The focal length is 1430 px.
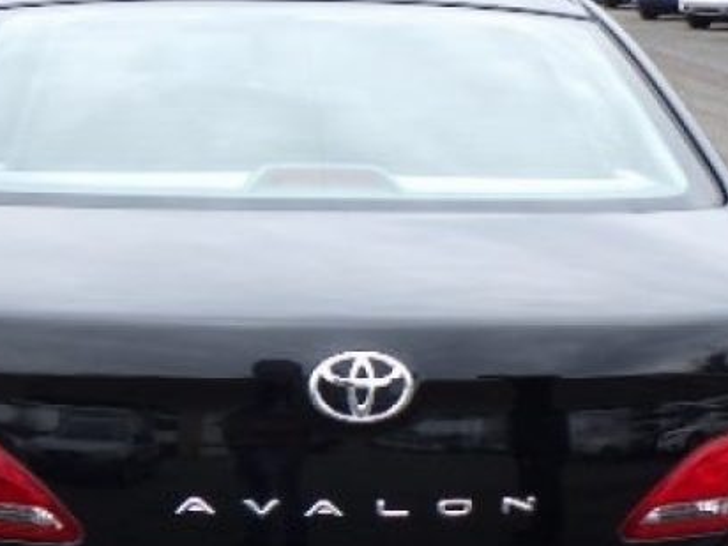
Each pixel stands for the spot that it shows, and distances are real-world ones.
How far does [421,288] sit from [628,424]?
0.35 m

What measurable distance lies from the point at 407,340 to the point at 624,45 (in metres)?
1.56

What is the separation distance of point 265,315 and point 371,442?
0.23 m

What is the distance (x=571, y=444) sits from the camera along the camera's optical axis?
6.50 feet

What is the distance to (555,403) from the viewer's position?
1960 mm

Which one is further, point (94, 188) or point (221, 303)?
point (94, 188)

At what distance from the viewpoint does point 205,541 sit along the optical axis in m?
1.94

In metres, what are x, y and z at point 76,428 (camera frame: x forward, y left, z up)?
(1.92, 0.39, -0.21)

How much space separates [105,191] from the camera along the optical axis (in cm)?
248

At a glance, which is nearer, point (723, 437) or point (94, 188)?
point (723, 437)

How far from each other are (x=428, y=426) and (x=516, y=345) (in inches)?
6.5

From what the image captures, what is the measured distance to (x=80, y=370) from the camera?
1907 millimetres

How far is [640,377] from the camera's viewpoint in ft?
6.51

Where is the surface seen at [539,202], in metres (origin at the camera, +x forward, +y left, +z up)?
(2.53, -0.30, 0.12)

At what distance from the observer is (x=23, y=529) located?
1.93 meters

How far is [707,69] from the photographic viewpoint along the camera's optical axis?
20704 millimetres

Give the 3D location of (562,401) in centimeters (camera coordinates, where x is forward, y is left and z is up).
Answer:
(196, -27, -18)

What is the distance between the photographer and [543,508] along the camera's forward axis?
1.99m

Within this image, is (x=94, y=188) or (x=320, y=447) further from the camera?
(x=94, y=188)

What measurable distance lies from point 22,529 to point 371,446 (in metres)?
0.50

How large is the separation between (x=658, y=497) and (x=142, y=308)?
772mm
